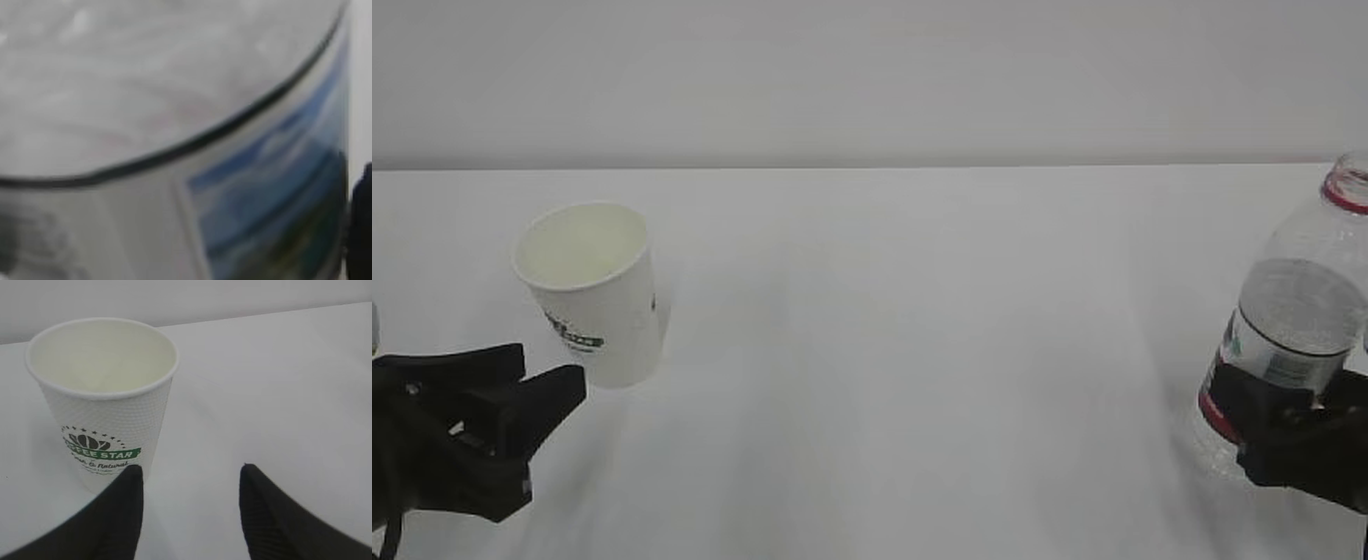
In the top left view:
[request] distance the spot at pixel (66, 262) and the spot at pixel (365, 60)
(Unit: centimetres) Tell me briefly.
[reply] Roughly 16.5 centimetres in a straight line.
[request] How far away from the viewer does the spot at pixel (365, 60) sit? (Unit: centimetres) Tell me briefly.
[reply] About 22.6 centimetres from the camera.
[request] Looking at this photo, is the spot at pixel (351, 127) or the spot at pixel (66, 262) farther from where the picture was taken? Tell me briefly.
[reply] That's the spot at pixel (351, 127).
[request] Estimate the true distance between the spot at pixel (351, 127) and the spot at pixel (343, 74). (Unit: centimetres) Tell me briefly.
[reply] It comes to 2.2 centimetres.
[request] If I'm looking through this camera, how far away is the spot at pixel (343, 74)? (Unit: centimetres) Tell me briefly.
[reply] The depth is 22.5 centimetres.
